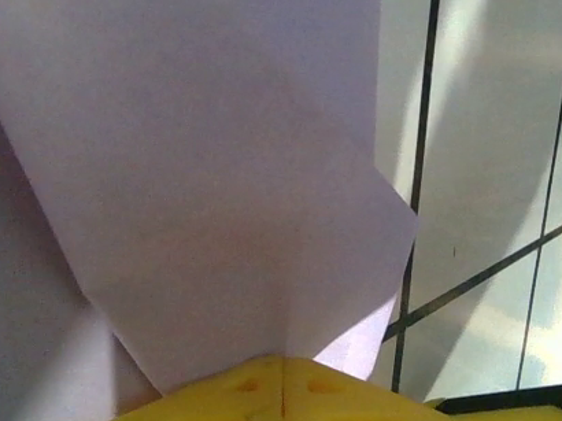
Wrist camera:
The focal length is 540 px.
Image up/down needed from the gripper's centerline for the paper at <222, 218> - Up
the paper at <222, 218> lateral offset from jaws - 0.8 centimeters to the left
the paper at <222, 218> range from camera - 8.1 centimeters
